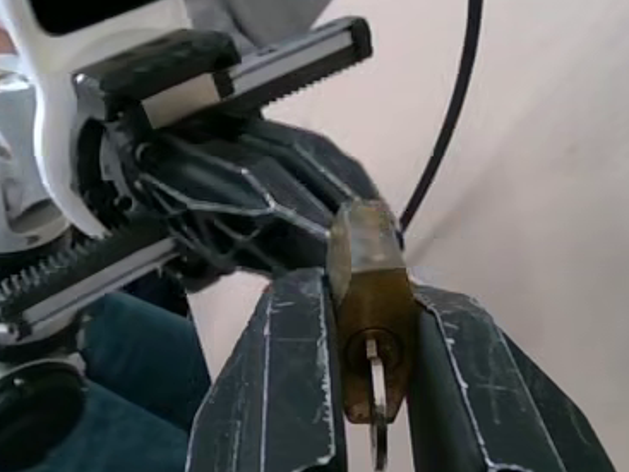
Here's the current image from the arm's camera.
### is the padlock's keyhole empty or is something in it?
There's a key inserted in the keyhole.

### I'd like the distance from the camera to the surface at [295, 194].
0.131 m

### Answer this for the image: the surface at [317, 244] closer to the camera than the surface at [403, 323]? Answer yes or no.
No

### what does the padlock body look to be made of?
Brass or a brass-coloured metal

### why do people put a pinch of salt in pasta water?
It seasons the pasta as it cooks.

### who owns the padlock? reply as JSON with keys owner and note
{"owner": null, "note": "can't tell the owner from the photo"}

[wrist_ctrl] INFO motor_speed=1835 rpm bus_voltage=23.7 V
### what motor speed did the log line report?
1835 rpm

### What depth would a depth sensor at the camera report for the brass padlock at [371, 330]?
0.089 m

